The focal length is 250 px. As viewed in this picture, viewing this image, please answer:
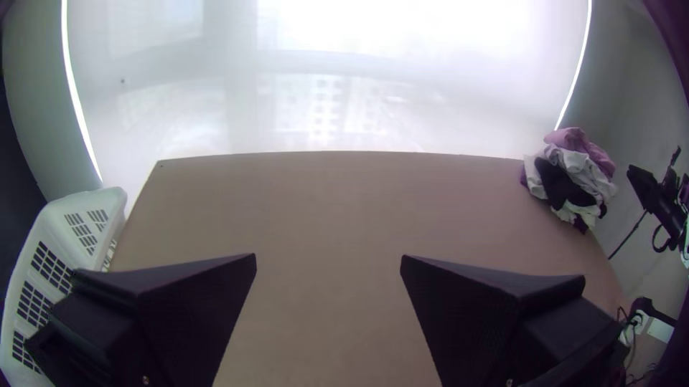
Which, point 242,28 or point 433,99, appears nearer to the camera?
point 242,28

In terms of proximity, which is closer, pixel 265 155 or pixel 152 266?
pixel 152 266

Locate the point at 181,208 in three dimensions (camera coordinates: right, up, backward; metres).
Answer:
(-0.258, -0.019, -0.385)

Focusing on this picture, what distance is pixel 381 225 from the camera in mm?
400

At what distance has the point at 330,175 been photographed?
0.490 meters

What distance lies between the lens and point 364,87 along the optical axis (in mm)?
606

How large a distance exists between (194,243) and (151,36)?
1.738 ft

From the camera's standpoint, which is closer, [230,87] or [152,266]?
[152,266]

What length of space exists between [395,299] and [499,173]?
0.537m

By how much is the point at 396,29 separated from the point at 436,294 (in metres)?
0.643

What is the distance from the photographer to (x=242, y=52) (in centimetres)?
49.6

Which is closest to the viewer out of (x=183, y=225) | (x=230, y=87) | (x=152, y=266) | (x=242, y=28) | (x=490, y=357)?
(x=490, y=357)

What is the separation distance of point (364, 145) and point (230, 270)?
68.7 cm

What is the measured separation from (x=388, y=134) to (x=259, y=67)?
0.414 metres

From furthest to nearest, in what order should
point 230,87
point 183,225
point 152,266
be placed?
1. point 230,87
2. point 183,225
3. point 152,266

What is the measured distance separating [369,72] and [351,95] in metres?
0.083

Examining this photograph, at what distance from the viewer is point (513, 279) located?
52mm

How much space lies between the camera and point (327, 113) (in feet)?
2.111

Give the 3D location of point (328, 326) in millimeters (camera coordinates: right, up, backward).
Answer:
(2, -154, -270)

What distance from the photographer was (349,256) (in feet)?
1.149

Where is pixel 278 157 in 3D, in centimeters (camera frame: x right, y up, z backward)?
(-10.4, 8.9, -52.4)

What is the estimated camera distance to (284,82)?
1.865 feet

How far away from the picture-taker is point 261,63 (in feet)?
1.720
